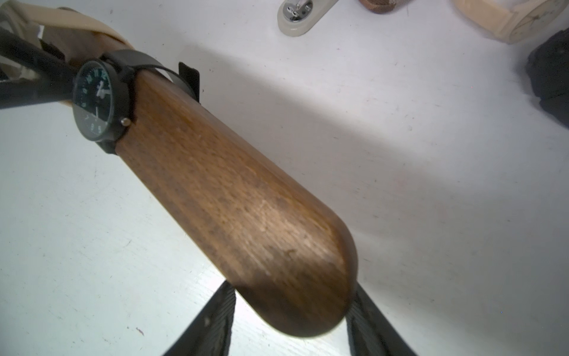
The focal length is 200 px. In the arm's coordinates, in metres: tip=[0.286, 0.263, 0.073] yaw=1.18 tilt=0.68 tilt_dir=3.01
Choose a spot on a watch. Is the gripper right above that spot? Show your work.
Watch: pixel (512, 25)
Where the gripper would land: (287, 290)
Gap right in the picture ≈ 0.148 m
Gap up in the picture ≈ 0.154 m
Picture right, in the arm's axes = (cos(yaw), sin(yaw)) = (cos(1.18), sin(1.18)) = (0.381, 0.925)
Picture up, in the arm's axes = (-sin(yaw), cos(yaw)) = (-0.925, 0.381)
Move = gap right × picture right + gap up × picture up = 0.148 × (0.381, 0.925) + 0.154 × (-0.925, 0.381) = (-0.086, 0.196) m
Goal = tip + move = (0.286, 0.263) + (-0.086, 0.196) = (0.200, 0.459) m
Length of the move = √((-0.086)² + 0.196²) = 0.214 m
Lined up (within 0.02 m)? 0.214 ≥ 0.02, so no
